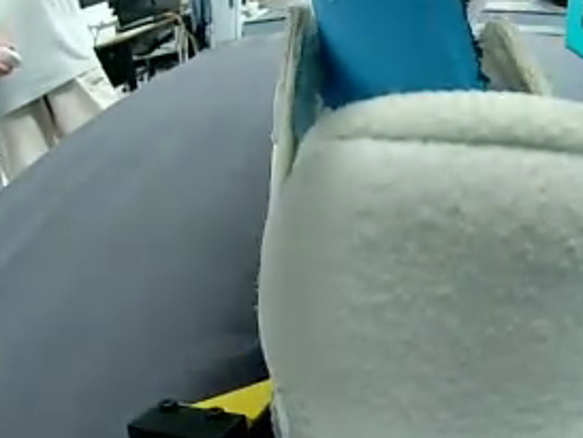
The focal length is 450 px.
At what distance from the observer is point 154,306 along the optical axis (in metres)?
0.21

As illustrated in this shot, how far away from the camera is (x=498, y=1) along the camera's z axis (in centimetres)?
121.7

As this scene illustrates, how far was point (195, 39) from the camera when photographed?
2.55 meters

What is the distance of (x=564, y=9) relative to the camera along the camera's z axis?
1046mm

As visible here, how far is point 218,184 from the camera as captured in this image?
312mm

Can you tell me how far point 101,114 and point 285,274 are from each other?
59.5cm

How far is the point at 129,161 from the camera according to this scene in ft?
1.28

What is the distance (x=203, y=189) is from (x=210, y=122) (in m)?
0.15

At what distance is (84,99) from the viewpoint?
1008 mm

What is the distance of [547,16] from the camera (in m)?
0.97

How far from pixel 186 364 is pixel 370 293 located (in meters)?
0.14

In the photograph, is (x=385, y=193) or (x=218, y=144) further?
(x=218, y=144)

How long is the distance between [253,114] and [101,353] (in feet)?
0.97

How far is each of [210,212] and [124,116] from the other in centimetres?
32.1

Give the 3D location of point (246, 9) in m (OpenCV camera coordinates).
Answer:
(-0.342, -1.219, 2.492)

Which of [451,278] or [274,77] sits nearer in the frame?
[451,278]

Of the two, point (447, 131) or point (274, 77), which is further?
point (274, 77)

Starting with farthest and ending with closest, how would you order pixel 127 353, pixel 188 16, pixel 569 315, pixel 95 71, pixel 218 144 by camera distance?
1. pixel 188 16
2. pixel 95 71
3. pixel 218 144
4. pixel 127 353
5. pixel 569 315

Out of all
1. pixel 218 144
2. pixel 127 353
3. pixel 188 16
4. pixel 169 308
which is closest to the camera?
pixel 127 353

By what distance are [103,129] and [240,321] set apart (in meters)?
0.40

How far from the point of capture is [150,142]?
42.1 cm

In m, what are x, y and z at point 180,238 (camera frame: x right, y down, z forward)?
(-0.067, 0.011, 0.262)

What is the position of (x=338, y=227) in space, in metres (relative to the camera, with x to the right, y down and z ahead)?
(0.006, 0.001, 0.058)
